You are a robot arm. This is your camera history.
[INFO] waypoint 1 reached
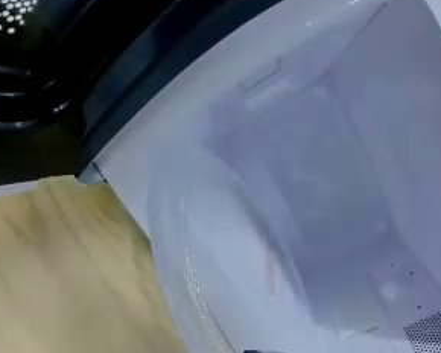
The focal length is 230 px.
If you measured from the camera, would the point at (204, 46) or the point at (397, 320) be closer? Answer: the point at (204, 46)
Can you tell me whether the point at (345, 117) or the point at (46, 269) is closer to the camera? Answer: the point at (46, 269)
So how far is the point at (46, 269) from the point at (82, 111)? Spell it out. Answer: eight centimetres
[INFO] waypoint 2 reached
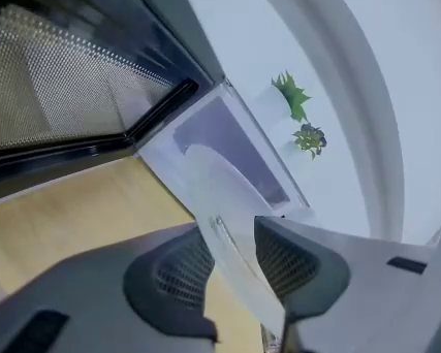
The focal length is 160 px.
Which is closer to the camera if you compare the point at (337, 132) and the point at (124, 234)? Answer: the point at (124, 234)
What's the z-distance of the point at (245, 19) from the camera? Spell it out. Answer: forty-one centimetres
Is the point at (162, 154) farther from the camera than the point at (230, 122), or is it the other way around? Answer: the point at (162, 154)
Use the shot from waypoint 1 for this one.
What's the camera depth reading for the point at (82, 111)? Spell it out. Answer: ten centimetres
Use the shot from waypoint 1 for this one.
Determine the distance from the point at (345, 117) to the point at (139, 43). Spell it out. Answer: thirty-three centimetres
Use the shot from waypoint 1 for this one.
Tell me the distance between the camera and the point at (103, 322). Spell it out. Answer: ten centimetres
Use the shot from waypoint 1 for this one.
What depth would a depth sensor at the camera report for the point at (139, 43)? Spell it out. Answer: nine centimetres
